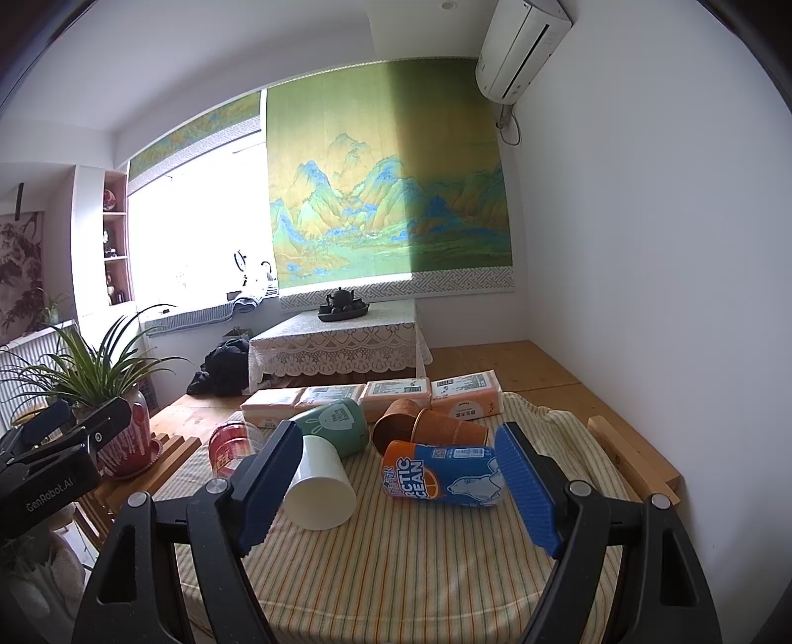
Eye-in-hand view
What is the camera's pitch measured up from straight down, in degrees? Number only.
77
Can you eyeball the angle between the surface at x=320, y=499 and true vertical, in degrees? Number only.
4
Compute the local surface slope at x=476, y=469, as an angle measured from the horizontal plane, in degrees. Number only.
37
